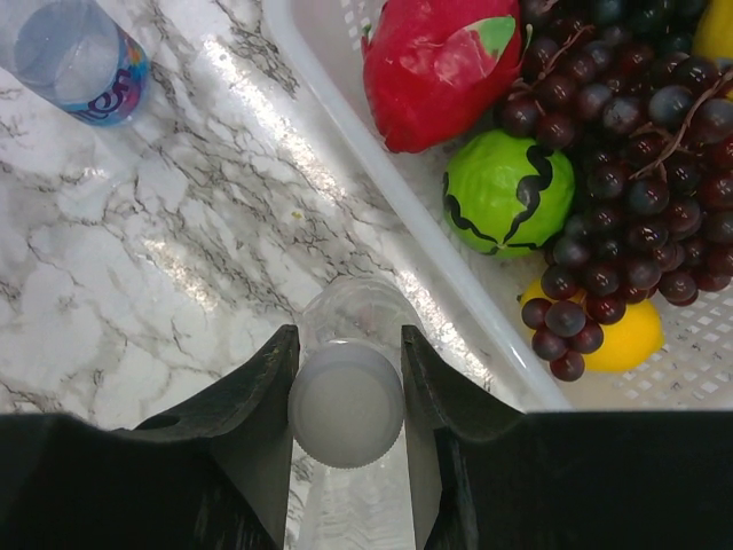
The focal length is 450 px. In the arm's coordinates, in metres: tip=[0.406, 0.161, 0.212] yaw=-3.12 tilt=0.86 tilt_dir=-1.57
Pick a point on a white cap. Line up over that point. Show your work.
White cap: pixel (347, 401)
Going straight down, the gripper lands at: (351, 336)
Error right in the picture ≈ -0.001 m
Error up in the picture ≈ -0.012 m
Picture right, in the arm's axes = (cos(yaw), sin(yaw)) = (cos(-3.12), sin(-3.12)) = (-1.000, -0.022)
Picture up, in the arm's axes = (-sin(yaw), cos(yaw)) = (0.022, -1.000)
Move = error right * picture right + error up * picture up = -0.001 * (-1.000, -0.022) + (-0.012) * (0.022, -1.000) = (0.001, 0.012) m
New position = tip + move = (0.406, 0.161) + (0.001, 0.012) = (0.407, 0.173) m
Distance to move = sqrt(0.001^2 + 0.012^2) = 0.012 m
Lined up before the move (within 0.02 m)? 0.012 < 0.02, so yes
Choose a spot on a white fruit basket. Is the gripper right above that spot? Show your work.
White fruit basket: pixel (316, 33)
Going straight down, the gripper lands at: (351, 336)
Error right in the picture ≈ -0.021 m
Error up in the picture ≈ 0.160 m
Picture right, in the arm's axes = (cos(yaw), sin(yaw)) = (cos(-3.12), sin(-3.12)) = (-1.000, -0.022)
Picture up, in the arm's axes = (-sin(yaw), cos(yaw)) = (0.022, -1.000)
Move = error right * picture right + error up * picture up = -0.021 * (-1.000, -0.022) + 0.160 * (0.022, -1.000) = (0.025, -0.160) m
New position = tip + move = (0.406, 0.161) + (0.025, -0.160) = (0.431, 0.001) m
Distance to move = sqrt(0.025^2 + (-0.160)^2) = 0.162 m
Lined up (within 0.02 m)? 0.162 >= 0.02, so no
